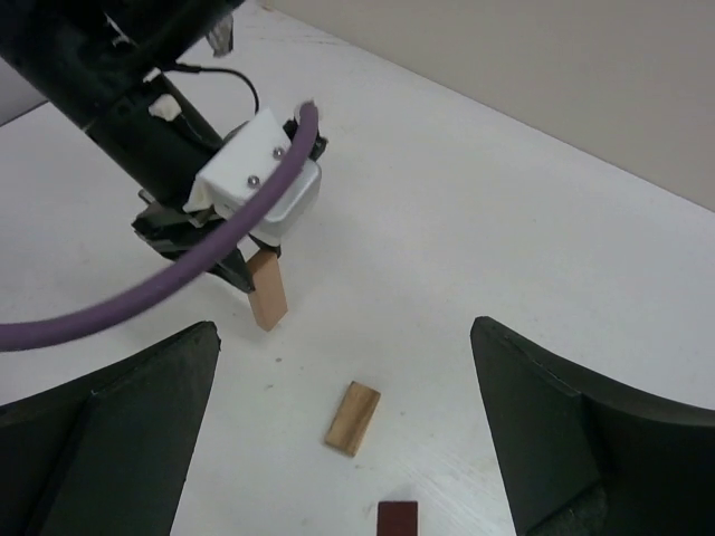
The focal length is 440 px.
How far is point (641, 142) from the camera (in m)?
0.556
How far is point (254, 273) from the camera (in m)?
0.343
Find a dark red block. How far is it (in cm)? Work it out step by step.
Pixel: (396, 516)
Edge pixels: (378, 518), (417, 518)
Apparent span = 417 - 378 = 39 px
Physical span ≈ 3.2 cm
Depth = focal length * physical span / apparent span = 440 * 3.2 / 39 = 36.1 cm
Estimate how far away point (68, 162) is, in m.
0.567
